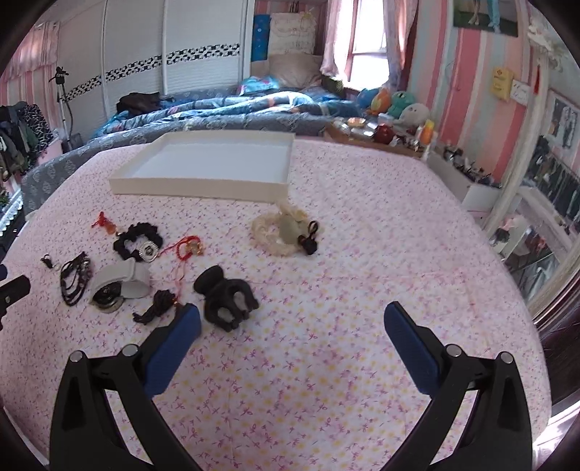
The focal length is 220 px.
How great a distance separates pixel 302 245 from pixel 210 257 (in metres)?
0.105

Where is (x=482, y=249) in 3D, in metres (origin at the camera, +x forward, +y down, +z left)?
(0.288, 0.020, -0.342)

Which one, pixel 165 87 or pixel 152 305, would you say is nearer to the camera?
pixel 152 305

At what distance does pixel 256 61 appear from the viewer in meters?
2.063

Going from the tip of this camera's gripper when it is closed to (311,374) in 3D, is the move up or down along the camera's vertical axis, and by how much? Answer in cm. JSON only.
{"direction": "down", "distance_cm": 7.3}

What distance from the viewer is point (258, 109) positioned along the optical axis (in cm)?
126.6

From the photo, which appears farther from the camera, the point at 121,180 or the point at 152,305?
the point at 121,180

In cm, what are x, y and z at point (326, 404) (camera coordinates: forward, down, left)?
(13.5, 12.8, -2.8)

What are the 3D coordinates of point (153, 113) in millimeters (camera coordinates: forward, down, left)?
(1328, -994, 1091)

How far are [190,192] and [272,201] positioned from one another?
12.8 centimetres

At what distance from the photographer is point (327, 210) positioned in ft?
1.051

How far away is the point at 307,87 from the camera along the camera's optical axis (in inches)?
79.36

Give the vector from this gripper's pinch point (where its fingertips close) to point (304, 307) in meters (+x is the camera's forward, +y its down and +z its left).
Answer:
(0.076, 0.029, -0.012)

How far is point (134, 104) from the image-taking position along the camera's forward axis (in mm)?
1544

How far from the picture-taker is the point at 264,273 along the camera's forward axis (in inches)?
9.02

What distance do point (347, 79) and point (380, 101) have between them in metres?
1.094

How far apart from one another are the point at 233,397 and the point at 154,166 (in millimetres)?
443

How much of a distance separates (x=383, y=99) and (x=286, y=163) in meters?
1.132

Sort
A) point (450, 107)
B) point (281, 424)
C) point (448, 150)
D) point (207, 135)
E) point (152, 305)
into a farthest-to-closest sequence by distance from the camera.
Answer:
point (450, 107)
point (448, 150)
point (207, 135)
point (152, 305)
point (281, 424)

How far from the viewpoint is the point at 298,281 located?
0.226m

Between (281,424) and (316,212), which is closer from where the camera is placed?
(281,424)

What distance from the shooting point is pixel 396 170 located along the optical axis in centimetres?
46.4

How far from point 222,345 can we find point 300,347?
6.6cm

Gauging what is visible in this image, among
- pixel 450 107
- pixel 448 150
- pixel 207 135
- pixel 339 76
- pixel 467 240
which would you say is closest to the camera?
pixel 467 240

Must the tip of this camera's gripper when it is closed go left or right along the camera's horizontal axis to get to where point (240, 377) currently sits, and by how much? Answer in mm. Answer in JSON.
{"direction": "left", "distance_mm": 41}

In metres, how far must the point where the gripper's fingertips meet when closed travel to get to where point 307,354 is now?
0.073

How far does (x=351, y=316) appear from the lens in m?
0.198
